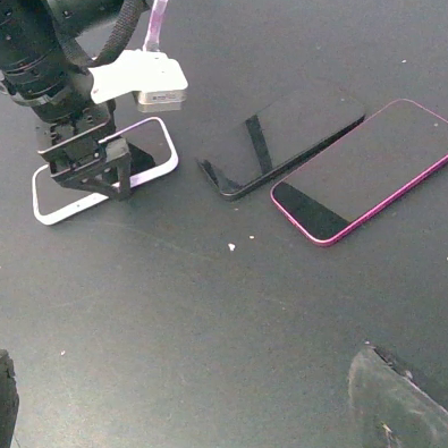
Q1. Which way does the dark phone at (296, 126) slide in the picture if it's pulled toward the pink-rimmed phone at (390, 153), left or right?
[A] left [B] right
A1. [B]

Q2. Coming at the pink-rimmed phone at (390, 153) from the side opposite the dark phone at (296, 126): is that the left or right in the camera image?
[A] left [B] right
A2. [B]

